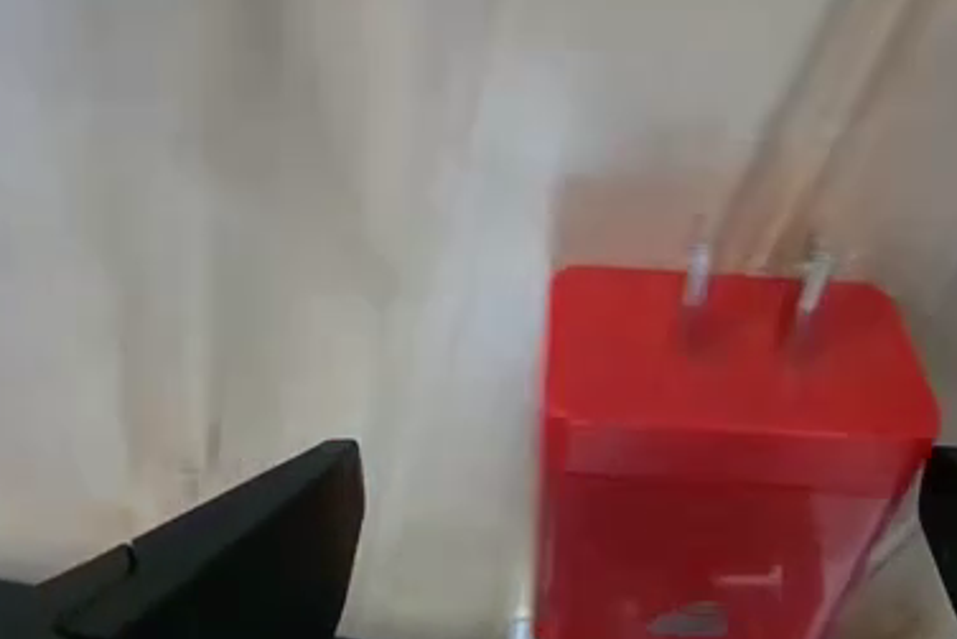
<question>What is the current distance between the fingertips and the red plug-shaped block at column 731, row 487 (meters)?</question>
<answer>0.013</answer>
